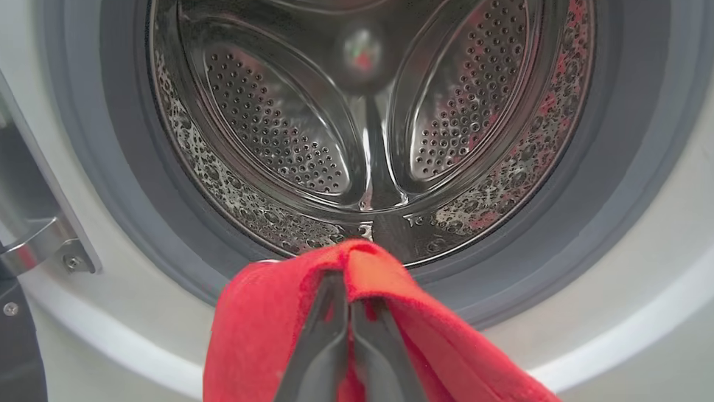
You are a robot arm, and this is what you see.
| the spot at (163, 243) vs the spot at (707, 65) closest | the spot at (707, 65) |
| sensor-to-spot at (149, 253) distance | 20.6cm |
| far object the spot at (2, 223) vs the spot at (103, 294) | the spot at (103, 294) |
